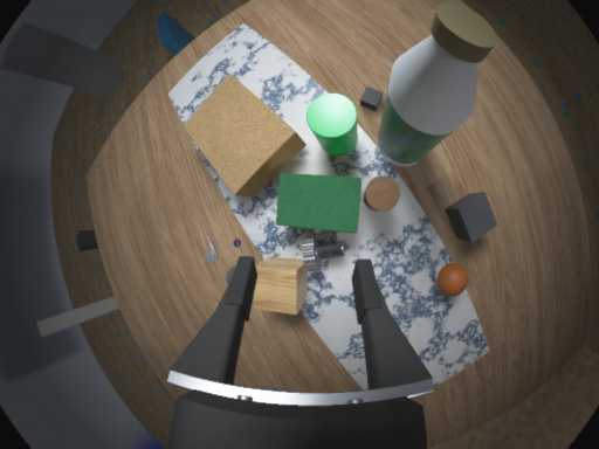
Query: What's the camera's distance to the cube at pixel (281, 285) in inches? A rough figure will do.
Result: Maybe 9 inches.
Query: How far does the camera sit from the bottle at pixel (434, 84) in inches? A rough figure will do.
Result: Its depth is about 3 inches.
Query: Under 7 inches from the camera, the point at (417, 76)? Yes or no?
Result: Yes
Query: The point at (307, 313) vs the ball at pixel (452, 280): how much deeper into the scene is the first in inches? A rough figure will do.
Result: About 3 inches.
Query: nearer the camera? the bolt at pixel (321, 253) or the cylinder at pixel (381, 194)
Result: The cylinder is closer to the camera.
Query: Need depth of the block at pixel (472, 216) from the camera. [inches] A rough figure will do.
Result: The camera is 7 inches from the block at pixel (472, 216).
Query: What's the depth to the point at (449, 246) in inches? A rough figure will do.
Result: The depth is 9 inches.
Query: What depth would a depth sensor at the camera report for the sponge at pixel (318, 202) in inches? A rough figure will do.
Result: About 9 inches.
